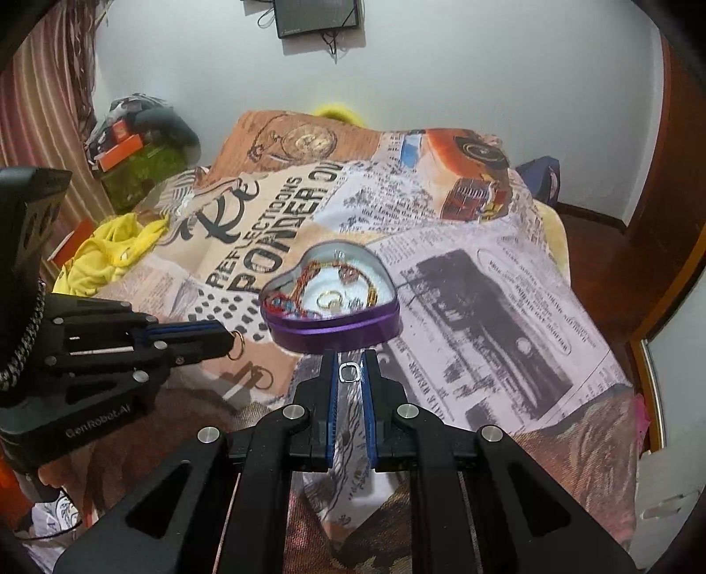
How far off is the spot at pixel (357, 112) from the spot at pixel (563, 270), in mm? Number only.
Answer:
1269
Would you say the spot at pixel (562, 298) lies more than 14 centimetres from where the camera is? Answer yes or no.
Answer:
yes
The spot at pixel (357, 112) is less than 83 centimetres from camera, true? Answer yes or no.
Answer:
no
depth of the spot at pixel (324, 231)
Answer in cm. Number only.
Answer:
30.5
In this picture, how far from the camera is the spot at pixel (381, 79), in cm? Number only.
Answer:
103.5
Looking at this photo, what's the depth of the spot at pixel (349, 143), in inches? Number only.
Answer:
23.5
